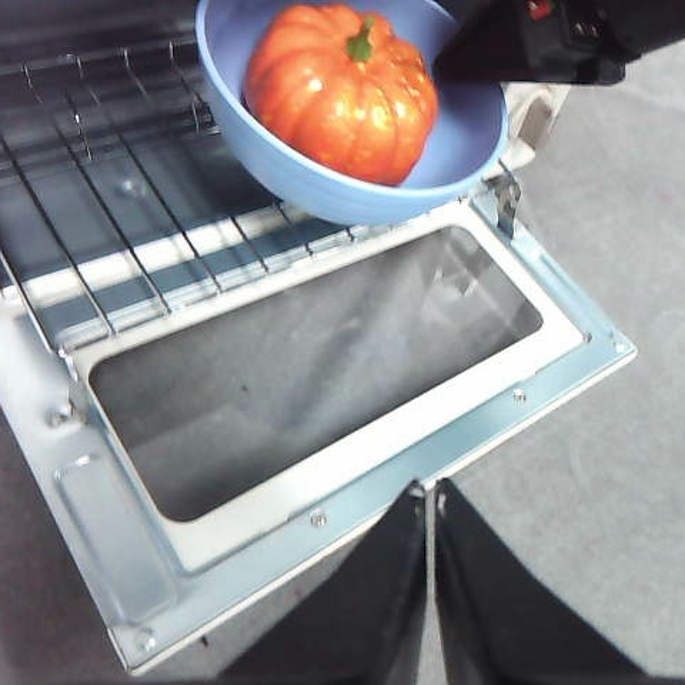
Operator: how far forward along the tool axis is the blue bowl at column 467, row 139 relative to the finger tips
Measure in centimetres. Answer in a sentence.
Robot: The gripper's remaining advance to be level with the blue bowl at column 467, row 139 is 23.3 centimetres.
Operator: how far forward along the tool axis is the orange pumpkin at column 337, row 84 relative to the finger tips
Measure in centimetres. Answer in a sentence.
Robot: The gripper's remaining advance to be level with the orange pumpkin at column 337, row 84 is 17.8 centimetres.
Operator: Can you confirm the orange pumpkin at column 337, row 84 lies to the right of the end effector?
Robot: No
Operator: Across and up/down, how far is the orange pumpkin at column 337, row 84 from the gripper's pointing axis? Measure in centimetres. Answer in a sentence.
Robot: The in-plane displacement from the gripper axis to the orange pumpkin at column 337, row 84 amounts to 3.9 centimetres to the left and 7.8 centimetres up.
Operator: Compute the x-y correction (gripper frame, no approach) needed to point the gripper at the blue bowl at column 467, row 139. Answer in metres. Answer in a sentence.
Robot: In the gripper's frame, pointing the fingers straight at the blue bowl at column 467, row 139 calls for a shift of 0.018 metres to the right and 0.054 metres up.
